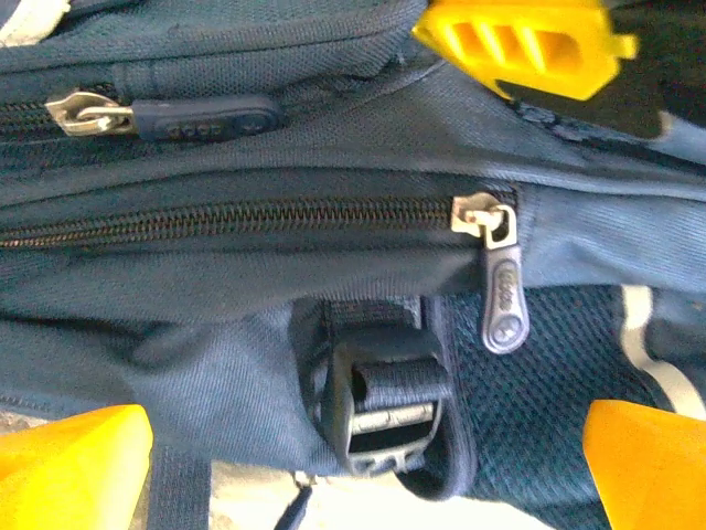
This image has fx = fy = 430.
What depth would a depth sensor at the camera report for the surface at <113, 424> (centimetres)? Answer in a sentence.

In camera coordinates, the surface at <113, 424> has a depth of 8.1 centimetres.

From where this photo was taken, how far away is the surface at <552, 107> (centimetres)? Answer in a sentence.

From the lens, the surface at <552, 107> is about 8.0 centimetres away.

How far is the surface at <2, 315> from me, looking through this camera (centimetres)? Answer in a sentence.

The surface at <2, 315> appears at a camera distance of 13.0 centimetres.

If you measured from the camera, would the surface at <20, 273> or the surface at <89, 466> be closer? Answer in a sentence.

Between the surface at <20, 273> and the surface at <89, 466>, the one that comes first in depth is the surface at <89, 466>.

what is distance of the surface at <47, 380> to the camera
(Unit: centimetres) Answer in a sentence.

Seen from the camera, the surface at <47, 380> lies at a depth of 12.6 centimetres.

